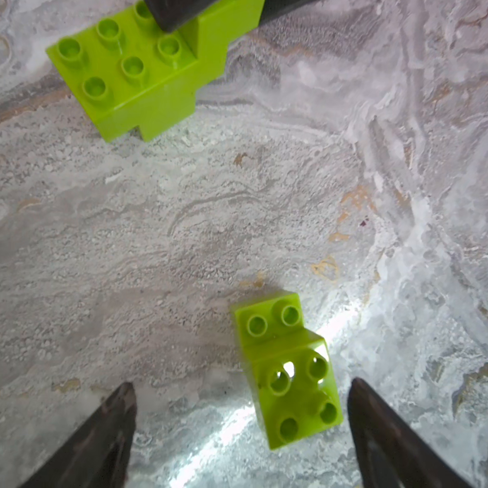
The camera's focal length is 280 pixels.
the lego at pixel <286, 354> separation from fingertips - 25 mm
